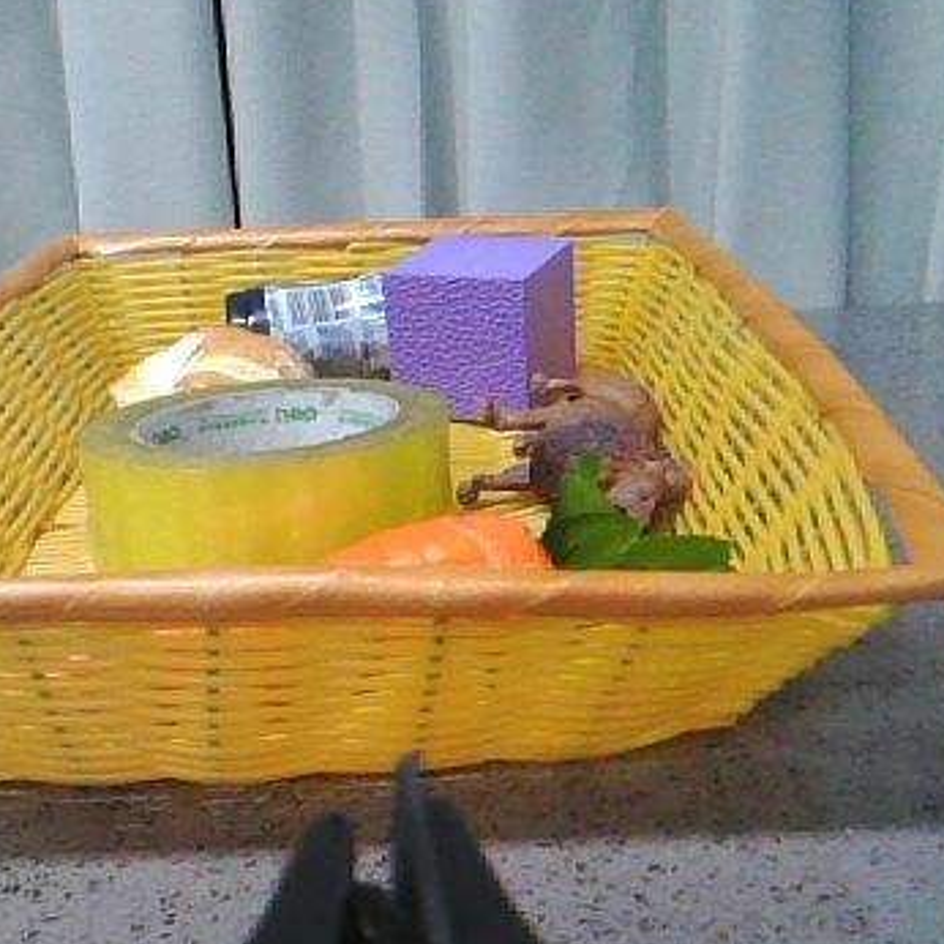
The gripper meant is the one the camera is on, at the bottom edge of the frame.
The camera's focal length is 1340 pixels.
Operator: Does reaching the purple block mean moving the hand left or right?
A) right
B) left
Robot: A
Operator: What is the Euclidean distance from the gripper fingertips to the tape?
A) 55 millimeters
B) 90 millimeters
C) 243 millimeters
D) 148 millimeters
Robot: C
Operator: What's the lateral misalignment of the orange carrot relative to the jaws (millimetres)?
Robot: 15 millimeters right.
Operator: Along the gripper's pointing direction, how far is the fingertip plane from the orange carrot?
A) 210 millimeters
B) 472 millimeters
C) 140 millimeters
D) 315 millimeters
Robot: A
